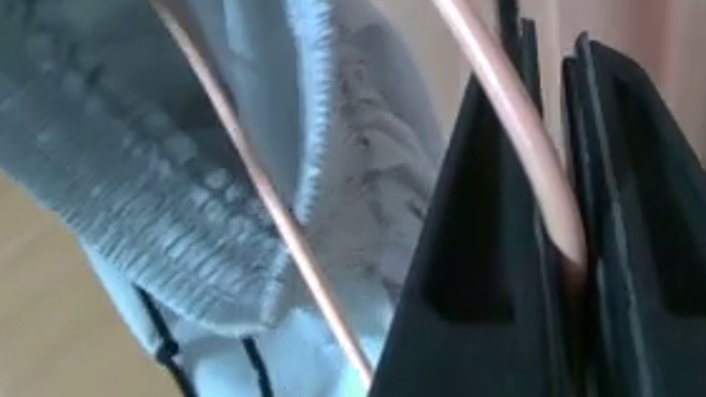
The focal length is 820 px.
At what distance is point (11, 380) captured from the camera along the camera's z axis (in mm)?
1597

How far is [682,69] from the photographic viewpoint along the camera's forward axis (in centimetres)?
85.4

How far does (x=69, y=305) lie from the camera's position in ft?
5.405

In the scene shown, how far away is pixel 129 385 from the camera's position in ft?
4.972

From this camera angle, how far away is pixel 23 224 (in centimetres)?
179.3
